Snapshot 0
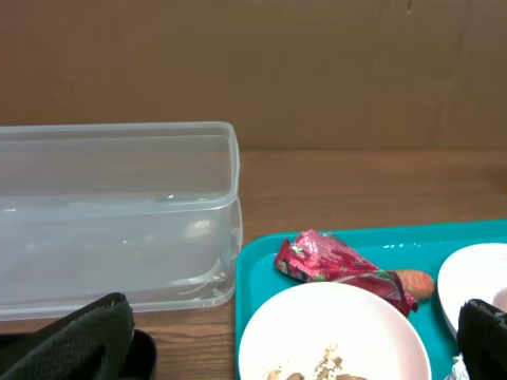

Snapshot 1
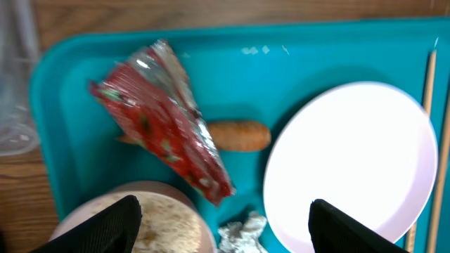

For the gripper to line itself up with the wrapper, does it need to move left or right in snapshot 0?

Right.

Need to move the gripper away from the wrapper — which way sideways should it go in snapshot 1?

Right.

